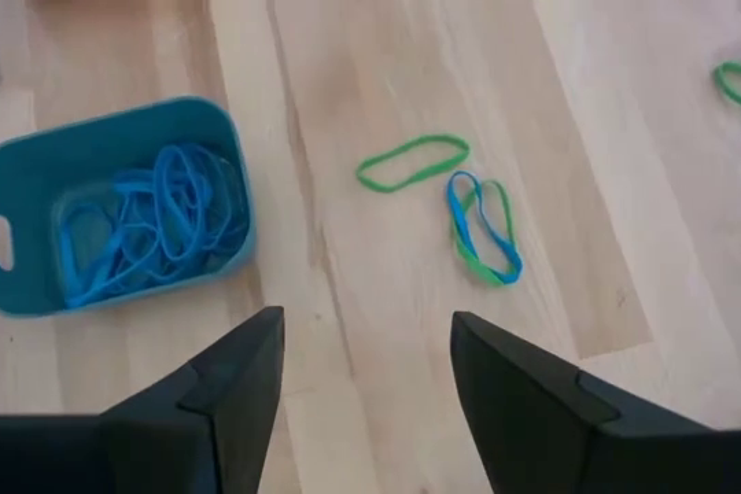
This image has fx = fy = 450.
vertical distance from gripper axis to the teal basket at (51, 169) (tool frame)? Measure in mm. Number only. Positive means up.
5

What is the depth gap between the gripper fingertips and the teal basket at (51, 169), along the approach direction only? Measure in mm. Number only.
182

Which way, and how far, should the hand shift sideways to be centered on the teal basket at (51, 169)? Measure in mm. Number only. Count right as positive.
-186

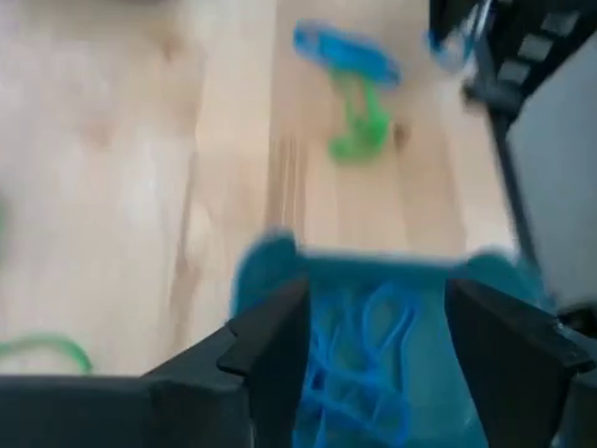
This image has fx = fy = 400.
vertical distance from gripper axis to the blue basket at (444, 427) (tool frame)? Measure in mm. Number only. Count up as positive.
-122

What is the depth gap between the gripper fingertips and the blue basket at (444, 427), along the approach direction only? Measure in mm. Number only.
73

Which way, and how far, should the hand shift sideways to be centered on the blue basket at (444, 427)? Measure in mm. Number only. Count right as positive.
46

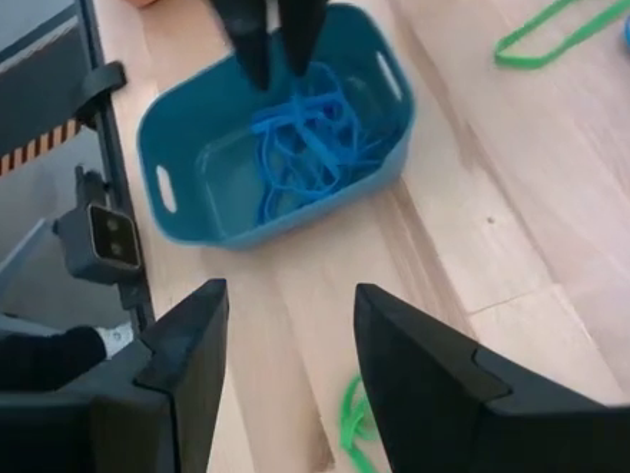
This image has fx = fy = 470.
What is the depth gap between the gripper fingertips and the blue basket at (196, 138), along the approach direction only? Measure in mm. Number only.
225

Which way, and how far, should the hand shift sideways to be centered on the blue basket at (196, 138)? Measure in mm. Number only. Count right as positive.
-48

